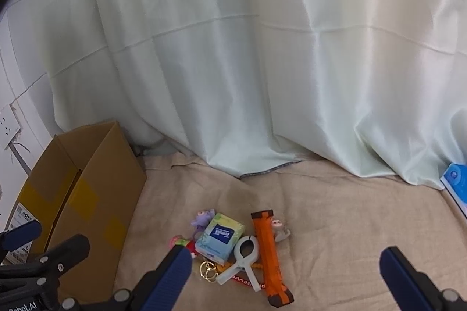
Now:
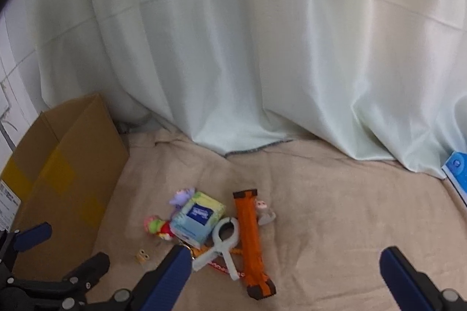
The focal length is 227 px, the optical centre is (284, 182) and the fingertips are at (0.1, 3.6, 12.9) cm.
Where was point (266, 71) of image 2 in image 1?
[276, 100]
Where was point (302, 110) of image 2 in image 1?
[309, 136]
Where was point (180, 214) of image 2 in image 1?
[204, 234]
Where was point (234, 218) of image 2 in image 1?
[253, 236]
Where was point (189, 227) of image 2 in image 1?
[213, 246]
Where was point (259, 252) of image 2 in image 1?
[277, 265]
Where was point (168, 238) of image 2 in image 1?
[193, 256]
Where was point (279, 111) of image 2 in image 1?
[288, 136]
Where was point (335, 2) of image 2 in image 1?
[338, 37]
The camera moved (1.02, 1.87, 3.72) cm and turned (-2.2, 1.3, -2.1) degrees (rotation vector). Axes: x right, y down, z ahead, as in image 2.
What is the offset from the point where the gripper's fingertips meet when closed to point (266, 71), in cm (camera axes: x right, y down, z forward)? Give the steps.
In image 1: (276, 100)
Lens distortion: too large to triangulate
Depth ≈ 30.2 cm
Right of the camera ≈ -2.7 cm
Down from the camera ≈ -16.3 cm
From the fingertips = (right, down, depth) − fingertips = (-2.7, -16.3, 30.2) − (0.1, 3.6, 12.9) = (-2.8, -19.9, 17.3) cm
Would closing now pinch that exact spot? no
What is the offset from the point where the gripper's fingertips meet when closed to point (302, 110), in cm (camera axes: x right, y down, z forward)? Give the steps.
In image 1: (309, 136)
Lens distortion: too large to triangulate
Depth ≈ 32.0 cm
Right of the camera ≈ 2.6 cm
Down from the camera ≈ -10.7 cm
From the fingertips = (right, down, depth) − fingertips = (2.6, -10.7, 32.0) − (0.1, 3.6, 12.9) = (2.5, -14.3, 19.1) cm
Would closing now pinch that exact spot? no
